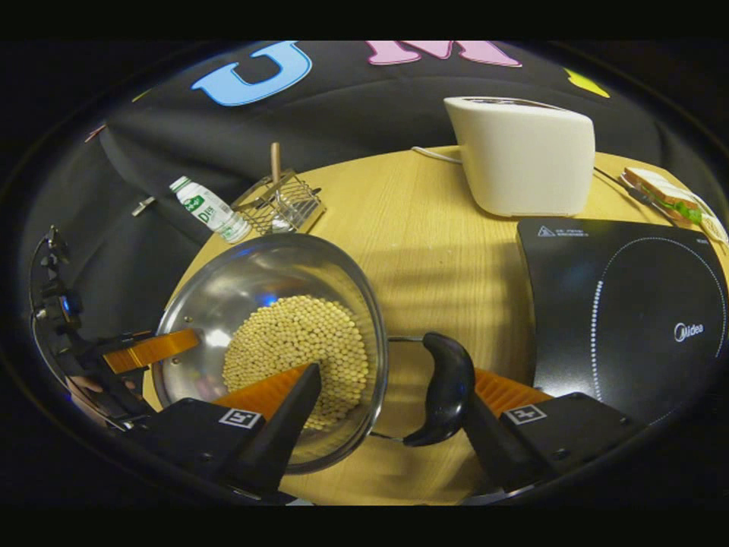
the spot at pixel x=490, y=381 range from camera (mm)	96
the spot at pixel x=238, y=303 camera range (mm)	223
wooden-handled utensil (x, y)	x=276, y=162
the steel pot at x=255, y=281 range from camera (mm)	220
